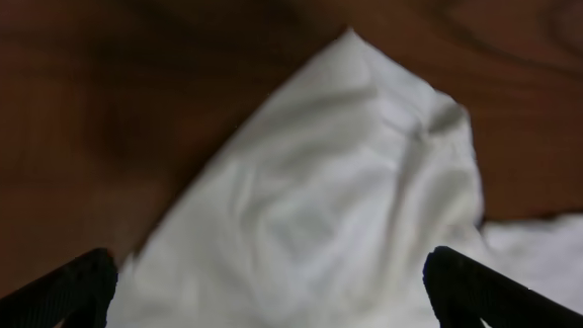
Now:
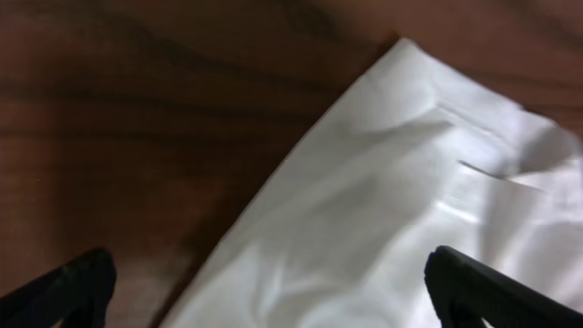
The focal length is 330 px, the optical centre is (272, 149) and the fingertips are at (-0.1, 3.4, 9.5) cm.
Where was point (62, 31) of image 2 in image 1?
[100, 9]
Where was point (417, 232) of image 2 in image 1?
[351, 167]
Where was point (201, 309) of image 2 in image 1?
[191, 209]
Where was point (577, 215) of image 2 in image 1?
[465, 165]
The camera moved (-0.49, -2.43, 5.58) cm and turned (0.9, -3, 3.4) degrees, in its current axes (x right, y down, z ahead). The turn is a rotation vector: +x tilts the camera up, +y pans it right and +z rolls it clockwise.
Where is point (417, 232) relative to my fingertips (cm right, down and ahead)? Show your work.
Match in image 1: (351, 167)
Lens distortion: small
Without the rotation = (351, 167) rotated by (-0.9, 3, -3.4) degrees = (371, 167)
Shift in y = 167 − 232 = -65 px
Pixels from centre = 167 − 149 = 18 px
Depth = (focal length × move down − pixels from centre × move ahead) ÷ shift = (330 × (-2.43) − 18 × 5.58) ÷ (-65) = (-801.9 − 100.44) ÷ (-65) = -902.34 ÷ (-65) = 13.9 cm
Right of the camera = (x − centre x) × depth ÷ focal length = (417 − 272) × 13.9 ÷ 330 = 6.1 cm
Down from the camera = (y − centre y) × depth ÷ focal length = (232 − 149) × 13.9 ÷ 330 = 3.5 cm
From the fingertips = (right, down, depth) − fingertips = (6.1, 3.5, 13.9) − (-0.1, 3.4, 9.5) = (6.2, 0.1, 4.4) cm
Between the fingers? no
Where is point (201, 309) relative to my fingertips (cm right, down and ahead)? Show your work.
Match in image 1: (191, 209)
Lens distortion: small
Without the rotation = (191, 209) rotated by (-0.9, 3, -3.4) degrees = (213, 218)
Shift in y = 218 − 309 = -91 px
Pixels from centre = 218 − 149 = 69 px
Depth = (focal length × move down − pixels from centre × move ahead) ÷ shift = (330 × (-2.43) − 69 × 5.58) ÷ (-91) = (-801.9 − 385.02) ÷ (-91) = -1186.92 ÷ (-91) = 13.0 cm
Right of the camera = (x − centre x) × depth ÷ focal length = (201 − 272) × 13.0 ÷ 330 = -2.8 cm
Down from the camera = (y − centre y) × depth ÷ focal length = (309 − 149) × 13.0 ÷ 330 = 6.3 cm
From the fingertips = (right, down, depth) − fingertips = (-2.8, 6.3, 13.0) − (-0.1, 3.4, 9.5) = (-2.7, 2.9, 3.5) cm
Between the fingers? no
